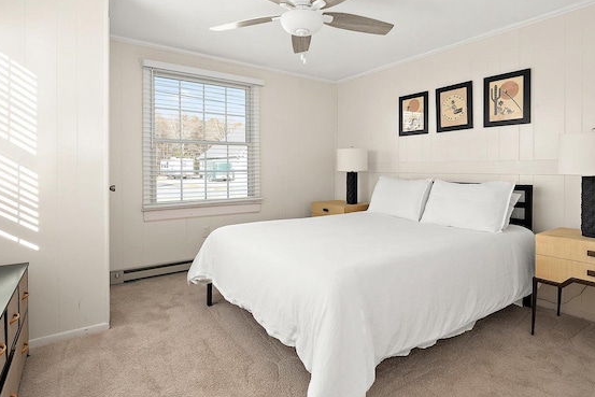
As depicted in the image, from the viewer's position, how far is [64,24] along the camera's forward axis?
2.44m

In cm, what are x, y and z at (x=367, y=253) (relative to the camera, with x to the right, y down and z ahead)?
(42, 33, 208)

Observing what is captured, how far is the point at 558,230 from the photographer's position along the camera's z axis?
105 inches

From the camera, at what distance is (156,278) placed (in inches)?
154

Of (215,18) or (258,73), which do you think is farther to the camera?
(258,73)

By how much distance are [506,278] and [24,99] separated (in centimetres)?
350

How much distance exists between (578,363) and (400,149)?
9.07 feet

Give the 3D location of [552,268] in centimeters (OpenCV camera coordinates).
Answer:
(181, 50, 244)

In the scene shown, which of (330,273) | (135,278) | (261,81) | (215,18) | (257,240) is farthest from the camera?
(261,81)

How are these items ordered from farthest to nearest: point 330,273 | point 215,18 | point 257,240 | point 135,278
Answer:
point 135,278 > point 215,18 > point 257,240 > point 330,273

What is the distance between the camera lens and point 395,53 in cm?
397

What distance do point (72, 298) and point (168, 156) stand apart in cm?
190

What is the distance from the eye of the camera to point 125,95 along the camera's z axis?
368 cm

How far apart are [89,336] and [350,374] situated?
2.00m

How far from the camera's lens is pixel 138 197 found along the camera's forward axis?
3819 mm

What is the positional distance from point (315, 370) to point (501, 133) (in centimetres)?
294

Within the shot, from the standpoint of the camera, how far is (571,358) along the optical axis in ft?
7.16

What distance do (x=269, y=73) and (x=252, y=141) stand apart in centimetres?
95

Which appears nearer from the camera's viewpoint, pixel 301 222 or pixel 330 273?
pixel 330 273

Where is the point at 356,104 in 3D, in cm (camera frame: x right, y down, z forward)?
(84, -133, 494)

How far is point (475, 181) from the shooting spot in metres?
3.55

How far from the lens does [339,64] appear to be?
442cm

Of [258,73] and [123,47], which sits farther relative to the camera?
[258,73]
